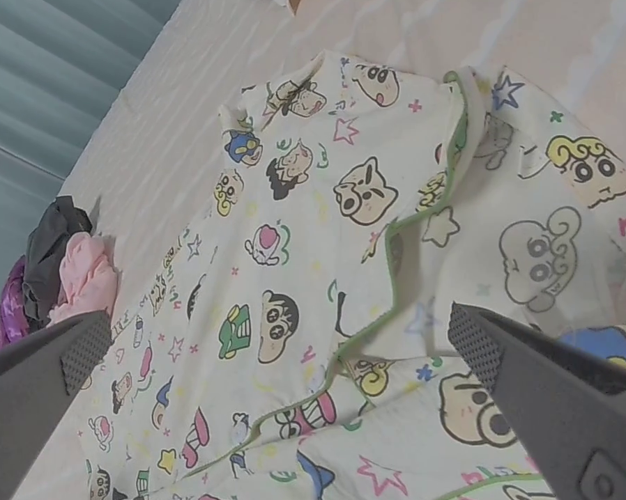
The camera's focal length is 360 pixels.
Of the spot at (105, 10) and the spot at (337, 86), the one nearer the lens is the spot at (337, 86).
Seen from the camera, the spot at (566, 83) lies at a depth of 17.4 cm.
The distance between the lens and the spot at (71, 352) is 7.8 cm.
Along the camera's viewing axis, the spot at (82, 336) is 8.2 cm out.
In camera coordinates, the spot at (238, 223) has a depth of 34.2 cm.
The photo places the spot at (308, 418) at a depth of 23.0 cm.
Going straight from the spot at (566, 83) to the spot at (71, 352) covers 25.6 cm.
